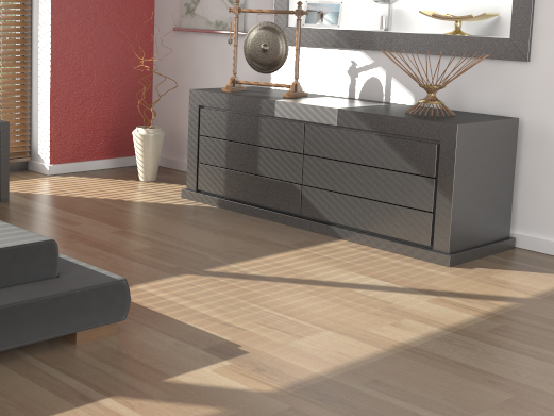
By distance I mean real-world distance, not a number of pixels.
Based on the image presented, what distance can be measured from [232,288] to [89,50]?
2708 mm

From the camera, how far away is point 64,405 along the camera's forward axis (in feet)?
8.22

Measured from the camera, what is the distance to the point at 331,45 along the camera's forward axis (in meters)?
5.08

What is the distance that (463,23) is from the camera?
4811mm

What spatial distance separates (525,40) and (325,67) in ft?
3.97

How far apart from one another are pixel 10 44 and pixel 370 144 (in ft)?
8.34

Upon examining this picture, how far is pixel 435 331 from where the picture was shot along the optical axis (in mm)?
3249

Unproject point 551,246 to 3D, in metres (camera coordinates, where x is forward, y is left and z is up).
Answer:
(4.35, -1.23, -0.17)

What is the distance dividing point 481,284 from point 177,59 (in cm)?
289

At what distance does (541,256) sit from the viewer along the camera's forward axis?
14.2ft

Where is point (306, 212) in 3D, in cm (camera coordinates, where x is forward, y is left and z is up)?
(461, -14, -2)

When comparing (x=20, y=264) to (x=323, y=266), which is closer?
(x=20, y=264)

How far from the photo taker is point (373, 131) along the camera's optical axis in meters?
4.30

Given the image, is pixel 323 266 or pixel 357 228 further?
pixel 357 228

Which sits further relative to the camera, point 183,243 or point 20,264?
point 183,243

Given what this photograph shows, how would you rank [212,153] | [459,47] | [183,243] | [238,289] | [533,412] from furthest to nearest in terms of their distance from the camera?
[212,153], [459,47], [183,243], [238,289], [533,412]

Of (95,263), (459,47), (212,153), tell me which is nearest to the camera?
(95,263)

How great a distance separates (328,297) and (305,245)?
30.4 inches

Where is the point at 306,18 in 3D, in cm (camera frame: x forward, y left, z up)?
(529, -17, 107)

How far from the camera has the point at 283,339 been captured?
309 cm

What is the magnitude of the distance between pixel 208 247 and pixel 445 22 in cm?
177

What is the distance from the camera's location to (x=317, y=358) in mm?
2946

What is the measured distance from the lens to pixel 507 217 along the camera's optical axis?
4.40 metres
